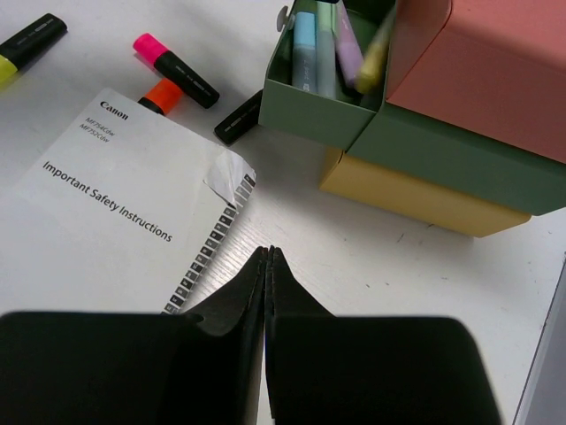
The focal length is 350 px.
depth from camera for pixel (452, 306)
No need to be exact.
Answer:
363 mm
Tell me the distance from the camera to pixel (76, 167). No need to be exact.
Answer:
309 mm
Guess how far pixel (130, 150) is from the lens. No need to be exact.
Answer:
319 mm
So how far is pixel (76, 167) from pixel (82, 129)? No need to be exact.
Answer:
39 mm
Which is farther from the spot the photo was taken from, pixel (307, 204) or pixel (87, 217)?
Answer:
pixel (307, 204)
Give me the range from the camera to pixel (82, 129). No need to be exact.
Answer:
320 mm
